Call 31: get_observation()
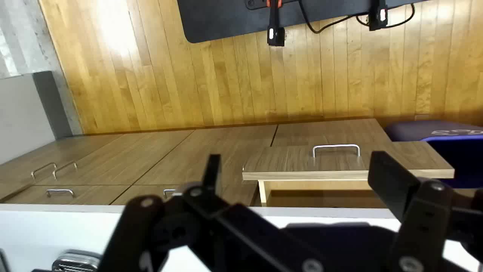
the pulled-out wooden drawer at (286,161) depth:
0.78 meters.
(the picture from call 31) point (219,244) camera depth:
0.10 meters.
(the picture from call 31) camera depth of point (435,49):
1.18 meters.
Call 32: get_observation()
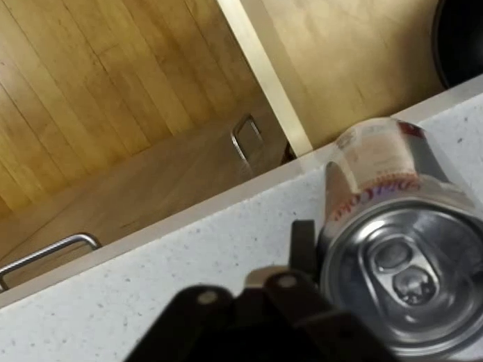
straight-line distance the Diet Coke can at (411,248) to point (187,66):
1.04 meters.
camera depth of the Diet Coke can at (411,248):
0.14 meters.
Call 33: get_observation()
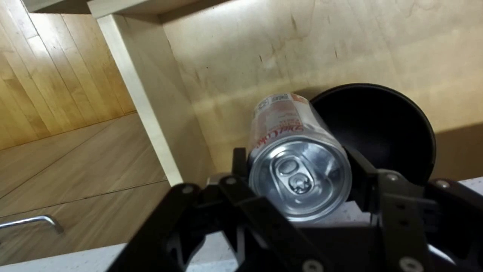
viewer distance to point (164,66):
0.25 meters.
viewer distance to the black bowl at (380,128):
0.25 meters.
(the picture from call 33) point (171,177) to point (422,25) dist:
0.26 meters.
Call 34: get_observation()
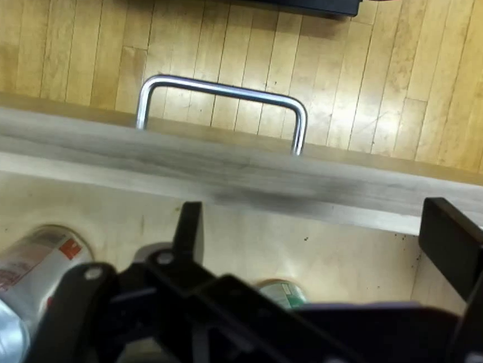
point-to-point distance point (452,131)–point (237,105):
0.55 meters.
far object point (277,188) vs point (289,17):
Point (289,17).
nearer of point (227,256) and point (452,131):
Point (227,256).
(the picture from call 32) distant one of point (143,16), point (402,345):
Point (143,16).
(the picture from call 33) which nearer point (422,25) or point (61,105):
Point (422,25).
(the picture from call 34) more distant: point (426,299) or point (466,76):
Point (466,76).
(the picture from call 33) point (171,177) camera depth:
0.24 meters.
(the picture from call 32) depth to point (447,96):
0.26 meters.
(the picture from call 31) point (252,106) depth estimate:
1.43 meters.
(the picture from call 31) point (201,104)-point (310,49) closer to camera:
Point (310,49).
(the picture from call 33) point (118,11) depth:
0.19 meters.
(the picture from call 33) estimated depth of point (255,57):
0.28 meters.
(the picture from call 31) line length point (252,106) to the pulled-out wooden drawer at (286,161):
0.69 meters.
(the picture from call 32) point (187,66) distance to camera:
1.13 meters.
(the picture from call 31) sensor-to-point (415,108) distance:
1.27 meters.
